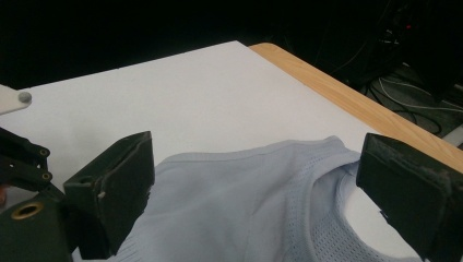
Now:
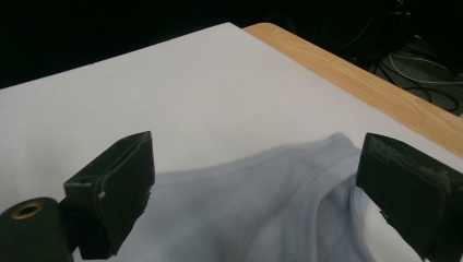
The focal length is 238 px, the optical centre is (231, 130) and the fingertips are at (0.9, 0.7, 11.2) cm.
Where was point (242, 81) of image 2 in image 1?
[248, 90]
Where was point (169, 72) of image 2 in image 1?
[183, 80]
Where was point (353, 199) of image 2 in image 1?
[339, 185]
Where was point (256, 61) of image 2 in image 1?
[259, 75]
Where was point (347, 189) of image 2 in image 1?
[334, 177]
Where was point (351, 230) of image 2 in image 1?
[335, 208]
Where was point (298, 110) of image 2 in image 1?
[295, 116]
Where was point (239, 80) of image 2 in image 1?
[245, 89]
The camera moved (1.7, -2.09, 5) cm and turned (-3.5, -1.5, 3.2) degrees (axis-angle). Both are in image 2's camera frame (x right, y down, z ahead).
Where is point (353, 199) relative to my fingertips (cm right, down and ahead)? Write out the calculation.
Same point in image 1: (339, 185)
Lens distortion: small
Without the rotation = (339, 185) rotated by (3.5, 1.5, -3.2) degrees = (348, 164)
Shift in y = 164 - 199 = -35 px
Pixels from centre = 164 - 130 = 34 px
Depth = (focal length * move down - pixels from centre * move ahead) / shift = (238 * (-2.09) - 34 * 5) / (-35) = (-497.42 - 170) / (-35) = -667.42 / (-35) = 19.1 cm
Right of the camera = (x - centre x) * depth / focal length = (353 - 231) * 19.1 / 238 = 9.8 cm
Down from the camera = (y - centre y) * depth / focal length = (199 - 130) * 19.1 / 238 = 5.5 cm
Offset = (right, down, depth) - fingertips = (9.8, 5.5, 19.1) - (0.9, 0.7, 11.2) = (8.9, 4.8, 7.9) cm
If I closed now, would that point be between the fingertips? no
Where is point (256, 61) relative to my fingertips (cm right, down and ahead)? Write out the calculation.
Same point in image 1: (259, 75)
Lens distortion: small
Without the rotation = (259, 75) rotated by (3.5, 1.5, -3.2) degrees = (262, 58)
Shift in x = 262 - 256 = 6 px, too small to triangulate
Depth ~ 35.4 cm
Right of the camera = (x - centre x) * depth / focal length = (256 - 231) * 35.4 / 238 = 3.7 cm
Down from the camera = (y - centre y) * depth / focal length = (61 - 130) * 35.4 / 238 = -10.3 cm
Offset = (right, down, depth) - fingertips = (3.7, -10.3, 35.4) - (0.9, 0.7, 11.2) = (2.8, -11.0, 24.2) cm
If I closed now, would that point be between the fingertips? no
